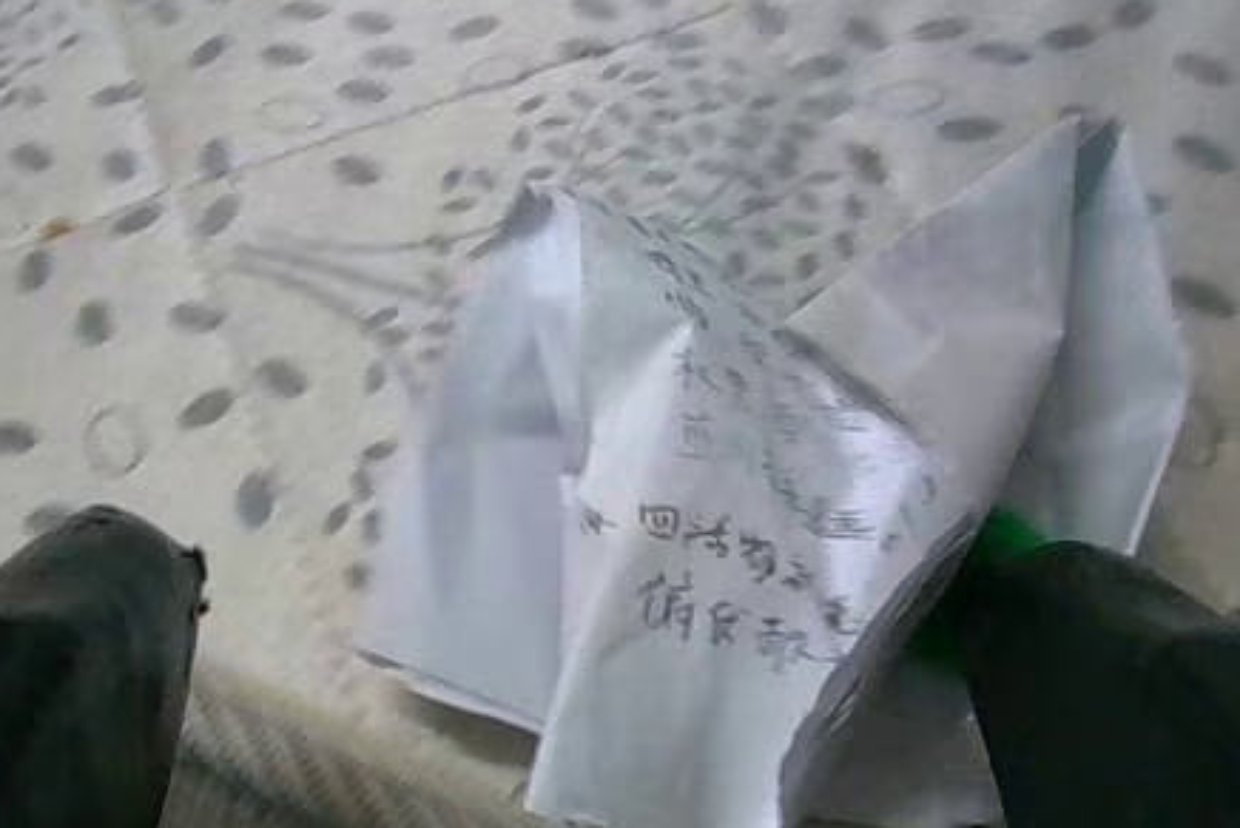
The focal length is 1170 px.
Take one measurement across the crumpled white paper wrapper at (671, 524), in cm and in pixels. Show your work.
Real size ≈ 8.1 cm
Endpoints: (380, 559), (1163, 466)
Size in the image = √((1163 - 380)² + (559 - 466)²) = 789 px
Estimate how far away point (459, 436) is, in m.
0.133
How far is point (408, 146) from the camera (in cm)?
18.6
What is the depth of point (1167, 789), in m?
0.072
